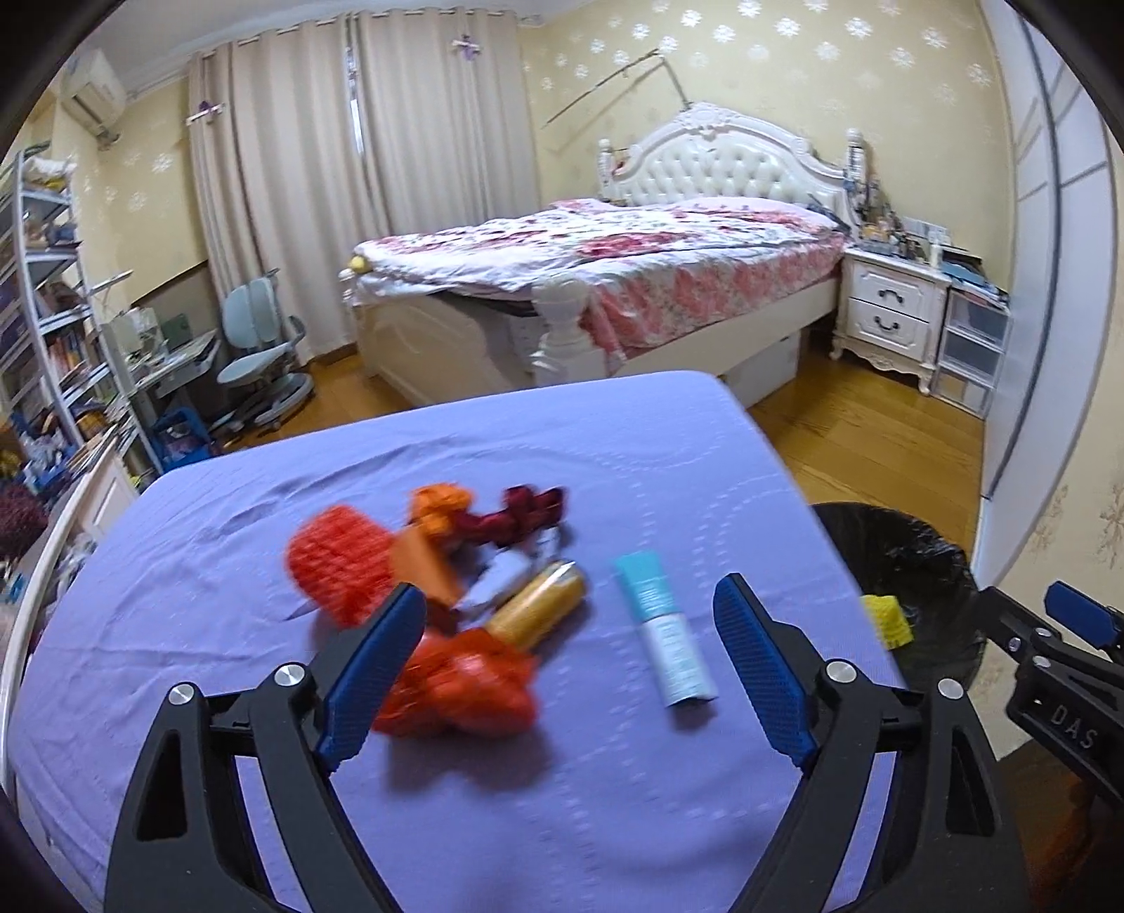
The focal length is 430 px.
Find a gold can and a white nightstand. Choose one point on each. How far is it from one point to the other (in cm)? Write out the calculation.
Gold can: pixel (528, 616), depth ≈ 18.2 cm
White nightstand: pixel (891, 303), depth ≈ 134.4 cm
Difference in the image plane ≈ 161.7 cm
Depth difference = 134.4 - 18.2 = 116.2 cm
Total distance = sqrt(difference in the image plane^2 + depth difference^2) = sqrt(161.7^2 + 116.2^2) = 199.1 cm
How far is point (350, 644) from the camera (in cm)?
8.0
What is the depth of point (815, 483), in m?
1.091
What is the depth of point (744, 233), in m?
1.162
